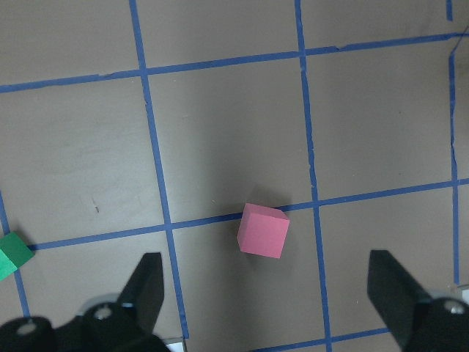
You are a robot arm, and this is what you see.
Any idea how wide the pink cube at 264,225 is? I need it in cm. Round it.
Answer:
7
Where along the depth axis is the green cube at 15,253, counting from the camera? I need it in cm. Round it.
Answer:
49
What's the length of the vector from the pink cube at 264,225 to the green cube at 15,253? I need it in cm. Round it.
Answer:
36
